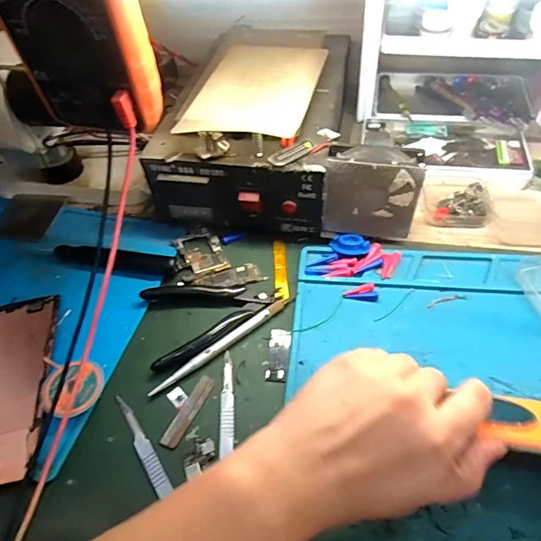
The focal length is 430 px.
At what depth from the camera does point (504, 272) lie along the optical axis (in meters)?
0.37

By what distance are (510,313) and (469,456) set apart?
165 mm

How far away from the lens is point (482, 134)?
0.50 m

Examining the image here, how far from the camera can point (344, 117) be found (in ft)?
1.77

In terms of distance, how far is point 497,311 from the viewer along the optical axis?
35.1cm

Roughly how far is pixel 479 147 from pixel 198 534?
18.37 inches

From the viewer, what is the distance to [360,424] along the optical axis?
0.723 ft

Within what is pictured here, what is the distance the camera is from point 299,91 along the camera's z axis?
394 mm

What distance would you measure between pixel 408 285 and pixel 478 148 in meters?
0.21

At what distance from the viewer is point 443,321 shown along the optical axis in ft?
1.14

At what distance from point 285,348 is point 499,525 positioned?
17.7 centimetres

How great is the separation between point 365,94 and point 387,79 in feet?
0.30

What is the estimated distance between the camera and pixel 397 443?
216mm

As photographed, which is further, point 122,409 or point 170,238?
point 170,238

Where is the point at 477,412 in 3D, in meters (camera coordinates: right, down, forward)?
(0.110, 0.076, 0.232)

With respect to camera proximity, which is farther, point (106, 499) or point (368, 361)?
point (106, 499)

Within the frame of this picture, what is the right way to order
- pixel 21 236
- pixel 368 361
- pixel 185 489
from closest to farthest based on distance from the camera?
1. pixel 185 489
2. pixel 368 361
3. pixel 21 236

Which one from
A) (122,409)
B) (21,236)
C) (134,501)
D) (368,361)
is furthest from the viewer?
(21,236)

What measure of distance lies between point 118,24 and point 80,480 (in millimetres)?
294

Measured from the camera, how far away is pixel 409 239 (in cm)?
41.7

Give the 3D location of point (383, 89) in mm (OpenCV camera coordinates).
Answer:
(147, -236, 564)

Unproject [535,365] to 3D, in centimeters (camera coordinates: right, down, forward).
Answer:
(19.6, 7.0, 32.1)

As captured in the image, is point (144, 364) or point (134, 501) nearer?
point (134, 501)
